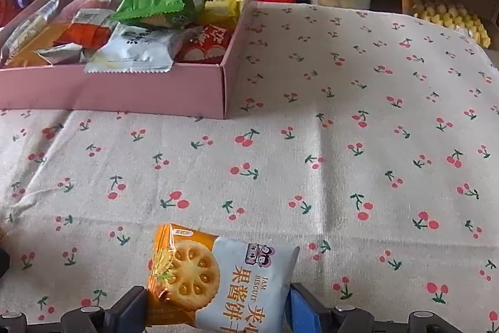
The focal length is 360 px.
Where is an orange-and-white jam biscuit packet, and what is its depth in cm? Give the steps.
Pixel: (207, 281)
Edges: (151, 272), (286, 299)
Size in pixels = sqrt((286 - 151)^2 + (299 - 272)^2) = 138 px
True size: about 5.2 cm
Depth = focal length * true size / size in pixels = 360 * 5.2 / 138 = 13.6 cm
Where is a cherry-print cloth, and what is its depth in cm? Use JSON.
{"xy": [373, 141], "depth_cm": 22.3}
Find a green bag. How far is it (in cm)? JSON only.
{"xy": [153, 2], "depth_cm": 21.7}
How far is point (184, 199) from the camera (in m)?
0.209
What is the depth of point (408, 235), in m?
0.181
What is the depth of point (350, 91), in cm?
25.5
